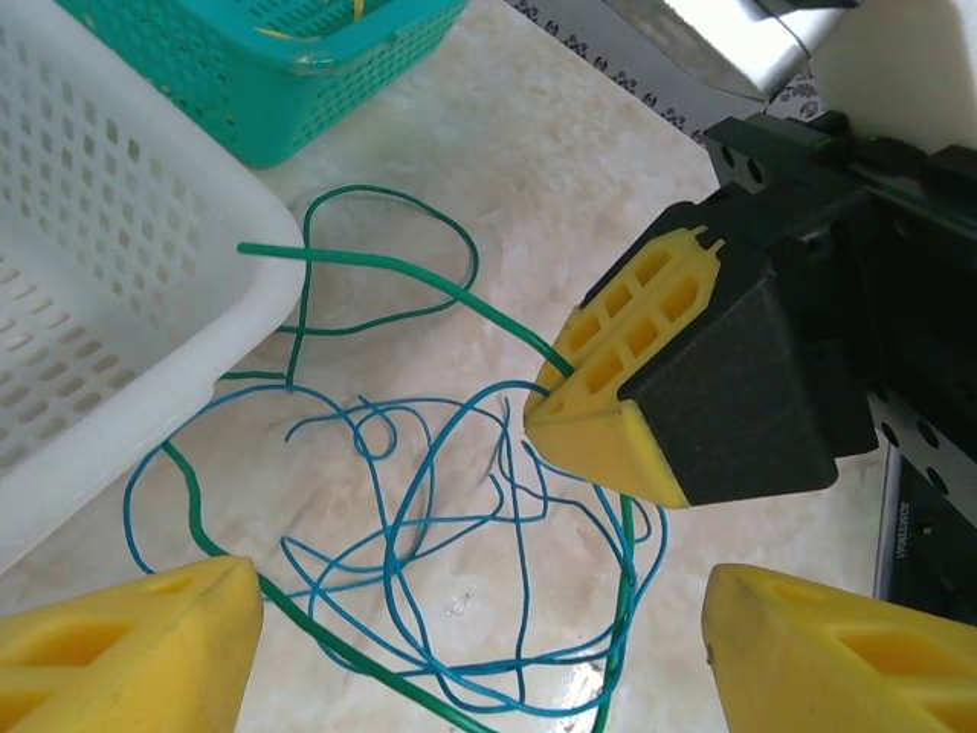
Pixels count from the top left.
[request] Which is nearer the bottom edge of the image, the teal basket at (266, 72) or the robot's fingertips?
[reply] The robot's fingertips.
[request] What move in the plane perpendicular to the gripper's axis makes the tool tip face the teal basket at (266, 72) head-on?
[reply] 3.6 inches to the left / 3.0 inches up.
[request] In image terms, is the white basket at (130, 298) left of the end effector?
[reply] Yep.
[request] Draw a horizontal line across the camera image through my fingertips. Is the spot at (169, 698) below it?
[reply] Yep.
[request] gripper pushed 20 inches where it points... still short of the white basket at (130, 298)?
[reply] Nope.
